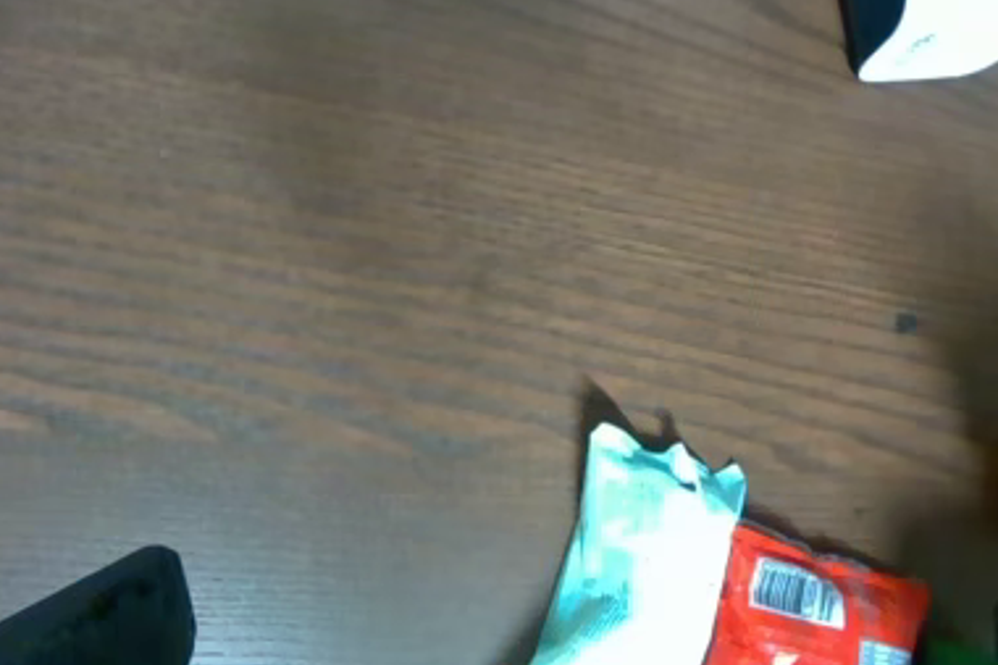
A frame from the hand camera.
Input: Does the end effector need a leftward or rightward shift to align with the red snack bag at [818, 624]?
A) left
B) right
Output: B) right
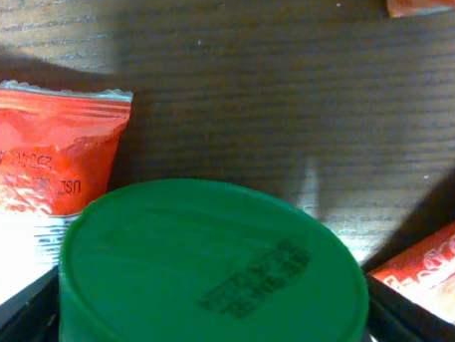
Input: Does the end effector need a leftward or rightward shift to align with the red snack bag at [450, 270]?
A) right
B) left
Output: A) right
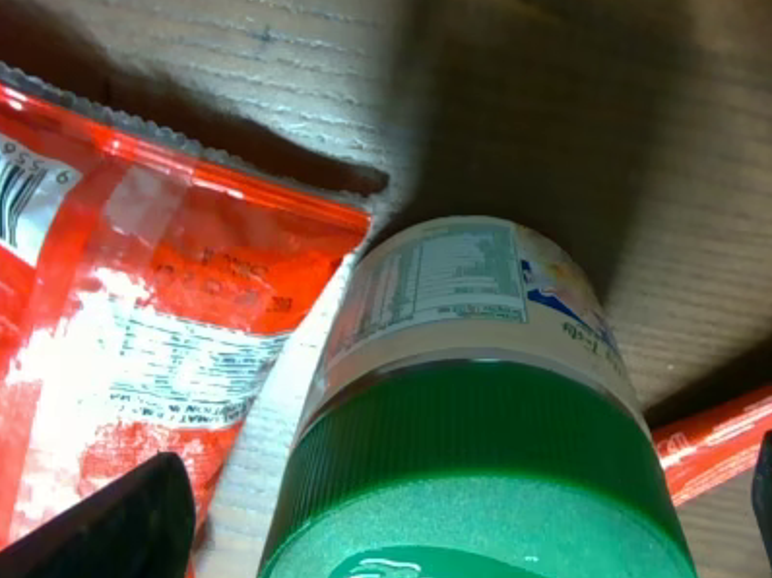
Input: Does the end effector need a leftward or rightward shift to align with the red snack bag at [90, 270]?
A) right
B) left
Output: B) left
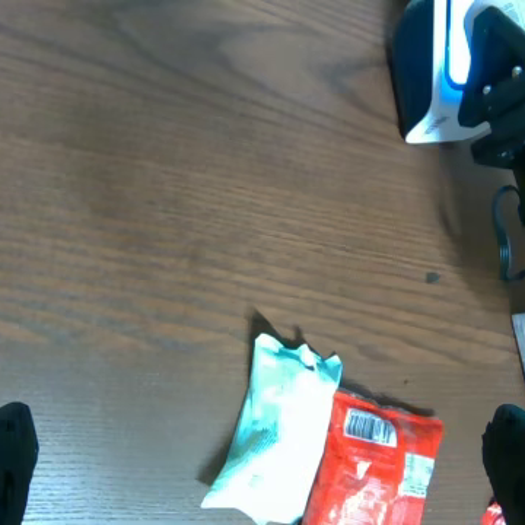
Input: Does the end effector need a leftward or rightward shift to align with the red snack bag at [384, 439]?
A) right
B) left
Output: A) right
